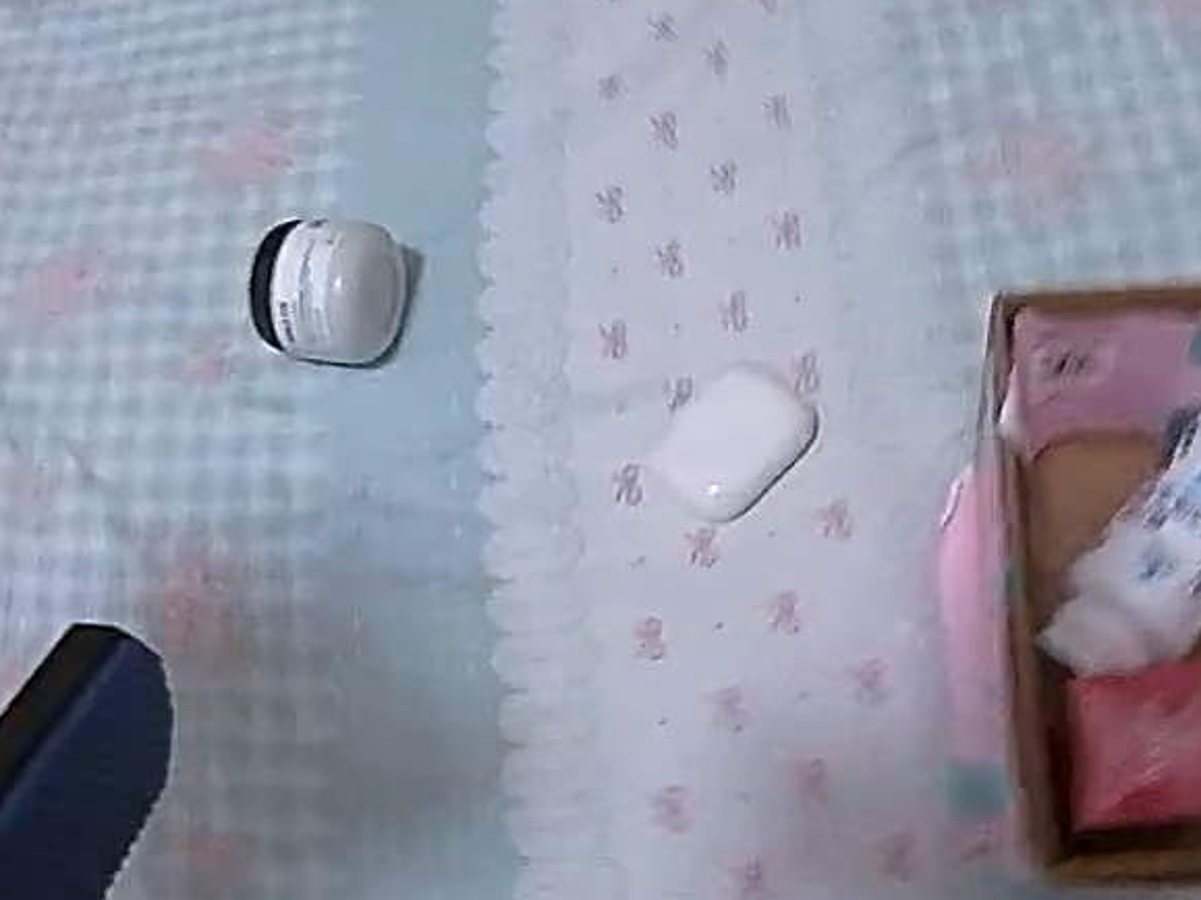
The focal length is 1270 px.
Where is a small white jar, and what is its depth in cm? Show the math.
Pixel: (328, 287)
Edge pixels: (247, 283), (412, 301)
Apparent span = sqrt((412 - 247)**2 + (301 - 283)**2) = 166 px
Real span ~ 6.5 cm
Depth = focal length * real span / apparent span = 1270 * 6.5 / 166 = 49.7 cm
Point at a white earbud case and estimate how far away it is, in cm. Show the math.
Pixel: (737, 444)
Edge pixels: (674, 498), (787, 386)
Apparent span = sqrt((787 - 674)**2 + (498 - 386)**2) = 159 px
Real span ~ 5.7 cm
Depth = focal length * real span / apparent span = 1270 * 5.7 / 159 = 45.5 cm
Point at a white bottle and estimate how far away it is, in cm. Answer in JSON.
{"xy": [1195, 515], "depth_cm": 37.2}
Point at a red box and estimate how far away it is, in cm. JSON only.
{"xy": [1139, 730], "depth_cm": 29.4}
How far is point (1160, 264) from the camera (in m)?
0.47
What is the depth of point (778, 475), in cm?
45.1
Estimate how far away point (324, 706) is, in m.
0.42
